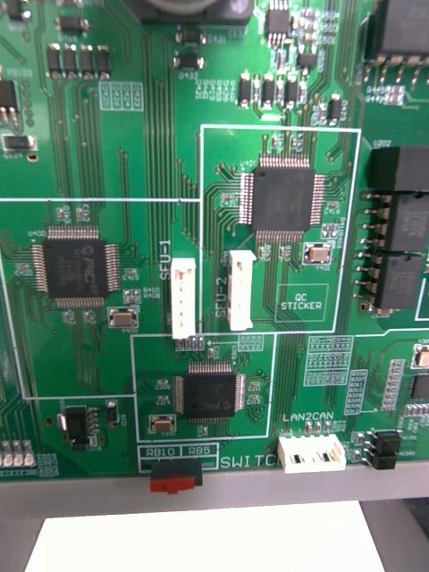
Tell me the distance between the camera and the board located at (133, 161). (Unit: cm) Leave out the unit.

5.4

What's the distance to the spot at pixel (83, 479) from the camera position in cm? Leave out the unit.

7.3

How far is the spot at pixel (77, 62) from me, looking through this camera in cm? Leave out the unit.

4.9

